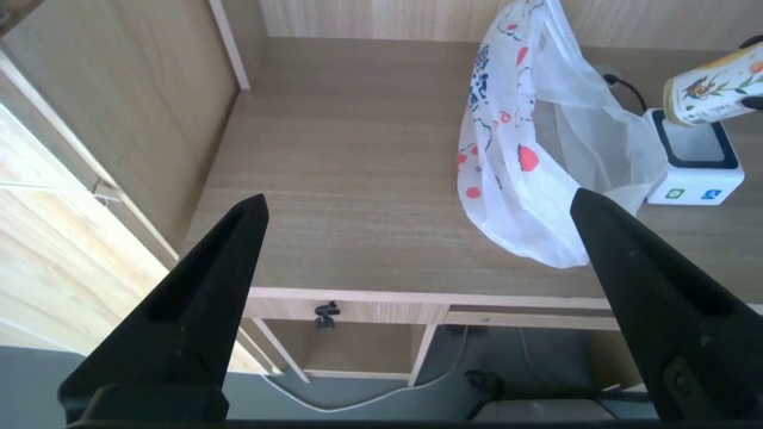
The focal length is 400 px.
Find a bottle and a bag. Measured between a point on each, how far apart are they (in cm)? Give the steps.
Bottle: pixel (715, 88), depth ≈ 42.7 cm
Bag: pixel (523, 155), depth ≈ 40.4 cm
Offset in the image plane ≈ 23.2 cm
Depth offset = 42.7 − 40.4 = 2.3 cm
Total distance = √(offset in the image plane² + depth offset²) = √(23.2² + 2.3²) = 23.3 cm
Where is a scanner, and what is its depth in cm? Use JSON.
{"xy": [699, 161], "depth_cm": 47.6}
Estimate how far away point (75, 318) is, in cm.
71.8
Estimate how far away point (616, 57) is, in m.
0.684
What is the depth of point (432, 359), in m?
1.100
